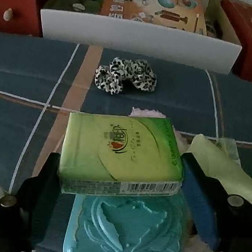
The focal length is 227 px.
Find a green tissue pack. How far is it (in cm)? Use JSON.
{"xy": [120, 155], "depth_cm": 11.2}
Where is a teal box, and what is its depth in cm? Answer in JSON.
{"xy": [124, 243], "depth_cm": 12.4}
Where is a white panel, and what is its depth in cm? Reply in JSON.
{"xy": [139, 37], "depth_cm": 41.3}
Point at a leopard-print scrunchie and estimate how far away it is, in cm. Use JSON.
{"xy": [126, 74], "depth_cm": 30.4}
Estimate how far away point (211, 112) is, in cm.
32.0
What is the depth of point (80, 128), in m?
0.123
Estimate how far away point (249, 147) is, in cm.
28.3
